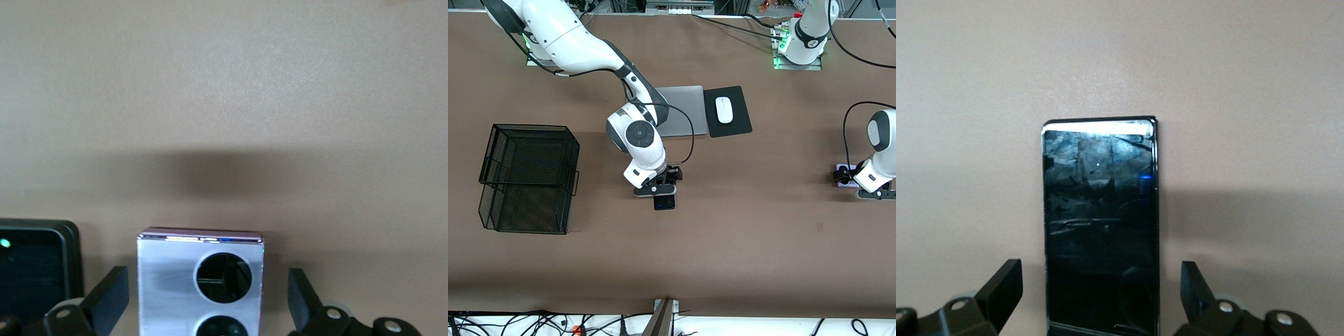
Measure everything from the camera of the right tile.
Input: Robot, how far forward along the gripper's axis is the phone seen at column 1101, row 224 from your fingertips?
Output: 0.8 cm in the pointing direction.
